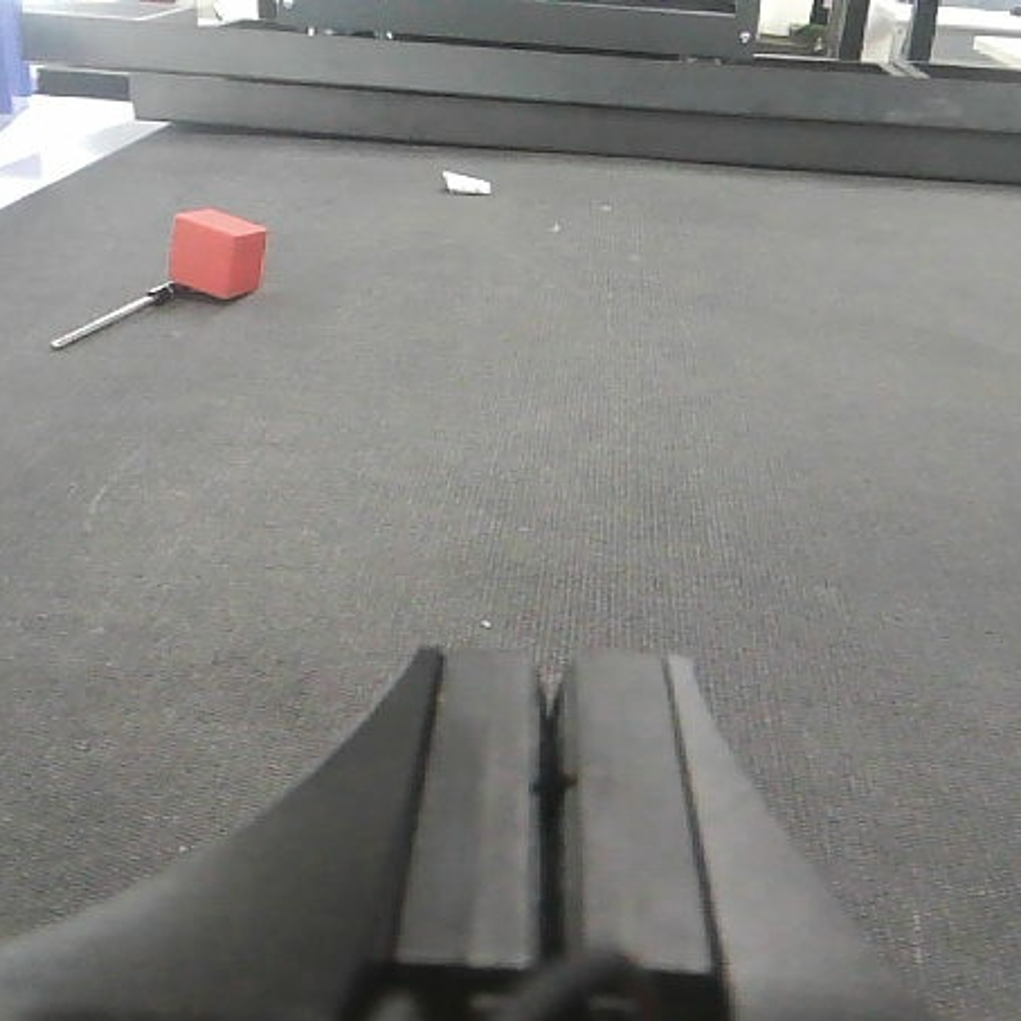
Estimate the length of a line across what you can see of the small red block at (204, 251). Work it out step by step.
True size ≈ 4.7 cm
Endpoints: (171, 248), (264, 259)
Apparent size = √((264 − 171)² + (259 − 248)²) = 94 px
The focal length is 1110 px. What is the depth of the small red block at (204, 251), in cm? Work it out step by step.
Distance from the camera = focal length × true size ÷ apparent size = 1110 × 4.7 ÷ 94 = 55.5 cm
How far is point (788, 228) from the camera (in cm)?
82.6
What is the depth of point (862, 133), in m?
1.39
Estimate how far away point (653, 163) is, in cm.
129.8
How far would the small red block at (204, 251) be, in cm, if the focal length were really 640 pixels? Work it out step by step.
Distance from the camera = focal length × true size ÷ apparent size = 640 × 4.7 ÷ 94 = 32.0 cm
